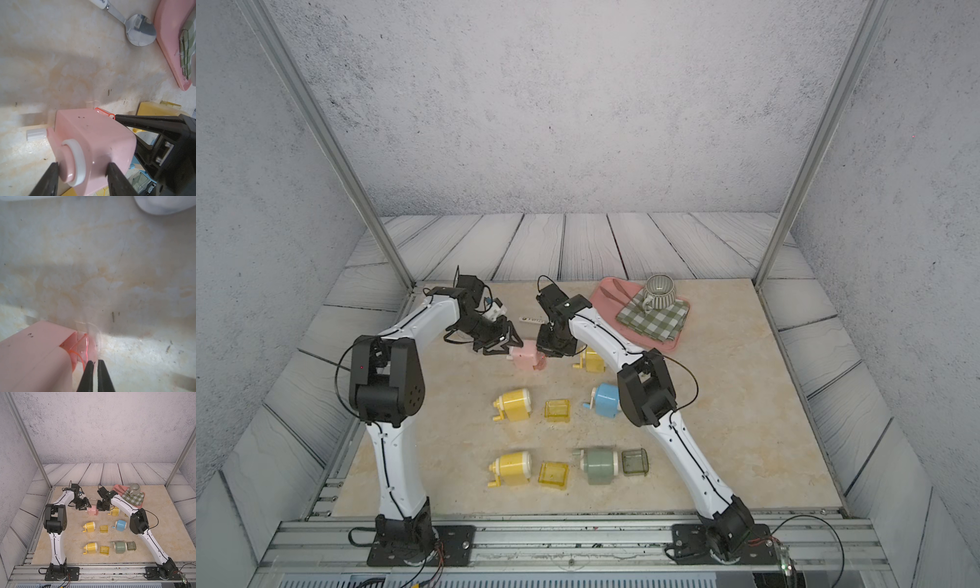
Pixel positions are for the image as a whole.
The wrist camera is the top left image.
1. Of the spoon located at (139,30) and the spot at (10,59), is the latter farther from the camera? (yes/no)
No.
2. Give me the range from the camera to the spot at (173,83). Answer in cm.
36.2 cm.
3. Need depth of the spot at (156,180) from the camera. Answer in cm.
12.7 cm.
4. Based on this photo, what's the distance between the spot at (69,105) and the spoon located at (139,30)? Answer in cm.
14.1 cm.
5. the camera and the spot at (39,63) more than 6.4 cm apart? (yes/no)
Yes.
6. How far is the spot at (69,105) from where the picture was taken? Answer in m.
0.139 m.
